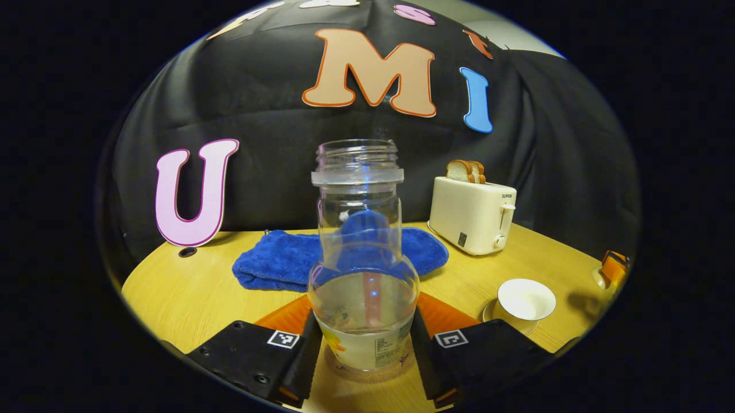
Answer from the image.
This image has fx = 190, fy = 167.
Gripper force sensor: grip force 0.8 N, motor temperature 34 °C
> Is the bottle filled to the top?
No, it isn't.
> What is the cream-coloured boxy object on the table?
It is a toaster.
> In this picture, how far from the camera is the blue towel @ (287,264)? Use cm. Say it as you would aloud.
Twenty-four centimetres
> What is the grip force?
0.8 N
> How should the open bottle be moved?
Keep it upright and grip gently.
